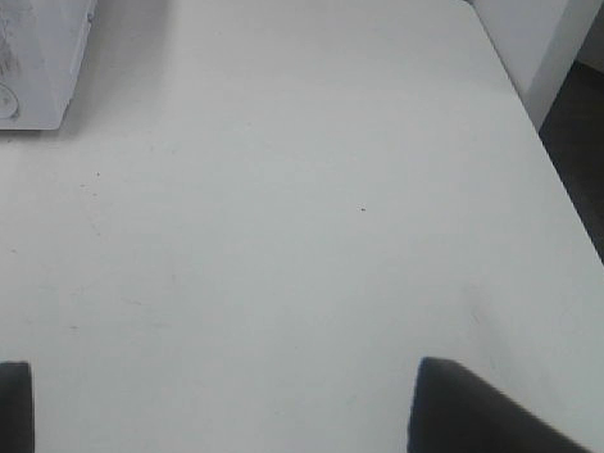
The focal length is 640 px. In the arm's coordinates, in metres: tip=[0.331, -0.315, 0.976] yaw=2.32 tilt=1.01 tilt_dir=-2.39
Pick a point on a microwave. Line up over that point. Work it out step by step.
Microwave: at (32, 34)
Where the gripper would land: below the image
Offset right in the image ≈ -0.128 m
Offset up in the image ≈ 0.343 m
Image right, in the arm's axes = (cos(yaw), sin(yaw)) = (cos(2.32), sin(2.32)) = (-0.681, 0.732)
Image up, in the arm's axes = (-sin(yaw), cos(yaw)) = (-0.732, -0.681)
Move = offset right × image right + offset up × image up = -0.128 × (-0.681, 0.732) + 0.343 × (-0.732, -0.681) = (-0.164, -0.327) m
New position = tip + move = (0.331, -0.315) + (-0.164, -0.327) = (0.167, -0.642) m
Length of the move = √((-0.164)² + (-0.327)²) = 0.366 m
Lined up to begin with (within 0.02 m)? 0.366 ≥ 0.02, so no
